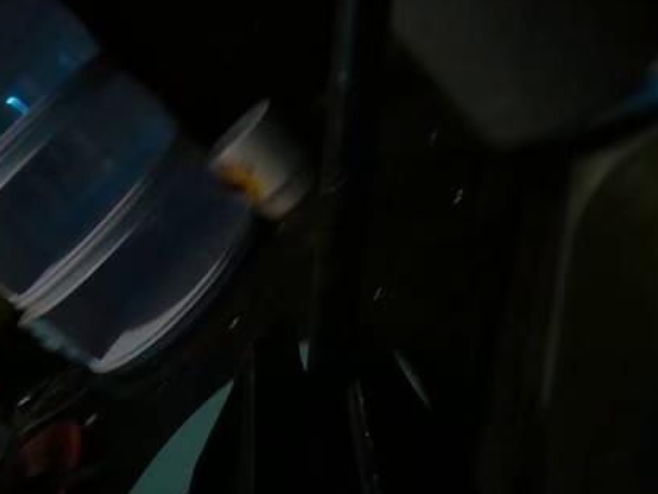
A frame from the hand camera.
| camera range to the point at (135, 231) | 537mm |
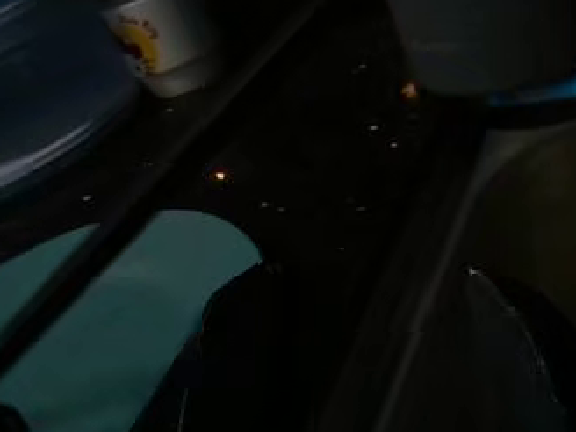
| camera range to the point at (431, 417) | 284mm |
